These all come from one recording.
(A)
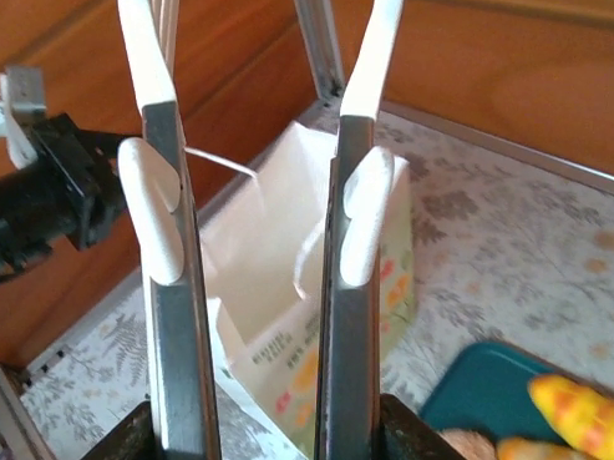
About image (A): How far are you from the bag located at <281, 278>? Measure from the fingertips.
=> 16.0 in
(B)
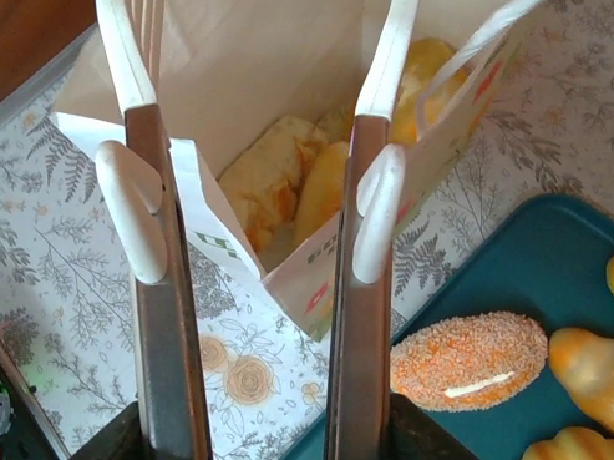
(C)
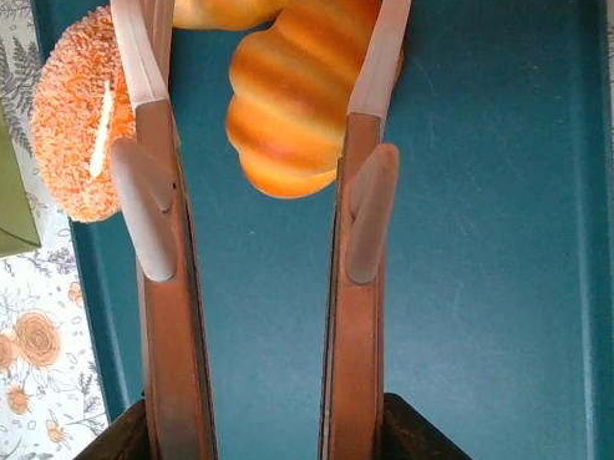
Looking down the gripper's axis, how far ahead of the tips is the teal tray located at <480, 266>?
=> 4.8 in
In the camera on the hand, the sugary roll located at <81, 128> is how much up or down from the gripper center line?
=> 0.9 in up
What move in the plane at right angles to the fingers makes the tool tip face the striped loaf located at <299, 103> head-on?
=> 0.5 in to the right / 1.6 in up
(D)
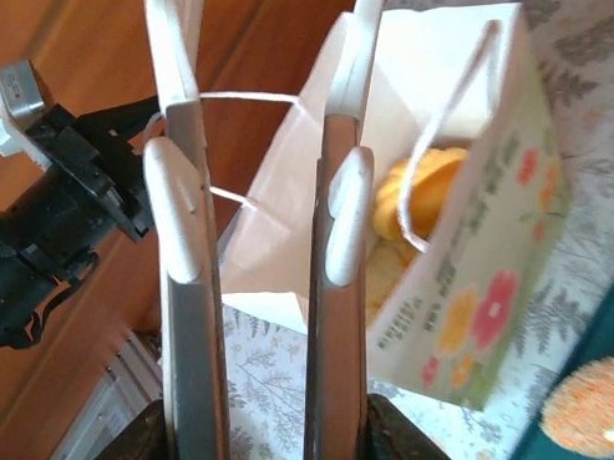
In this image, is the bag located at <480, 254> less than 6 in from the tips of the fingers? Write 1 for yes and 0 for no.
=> 0
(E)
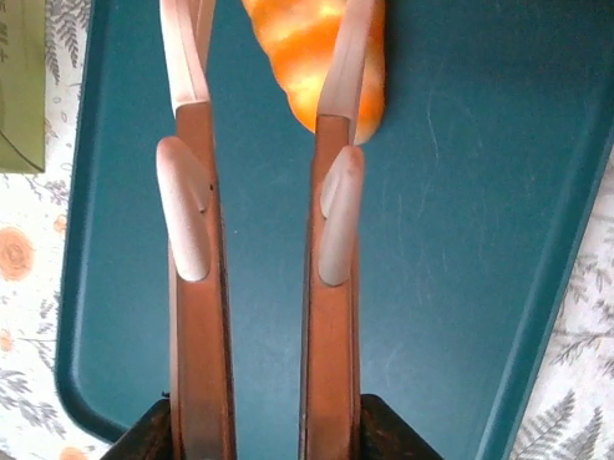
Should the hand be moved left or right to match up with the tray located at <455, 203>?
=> right
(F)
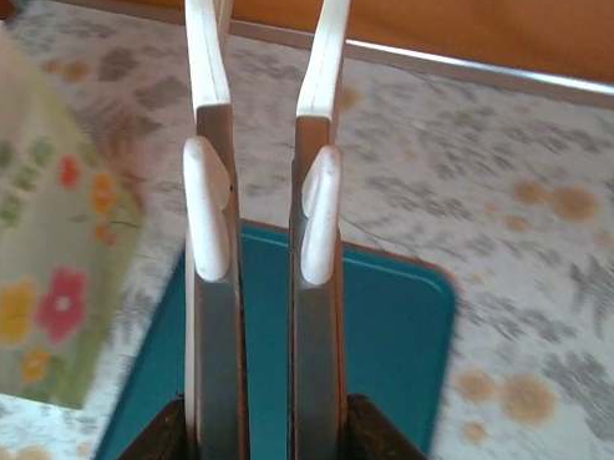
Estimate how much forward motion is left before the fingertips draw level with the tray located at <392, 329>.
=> 11.4 in
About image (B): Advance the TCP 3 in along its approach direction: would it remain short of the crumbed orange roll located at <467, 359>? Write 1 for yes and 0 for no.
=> 1
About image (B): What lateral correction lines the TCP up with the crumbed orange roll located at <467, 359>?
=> 5.4 in to the right
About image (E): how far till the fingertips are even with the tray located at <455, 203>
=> 5.6 in
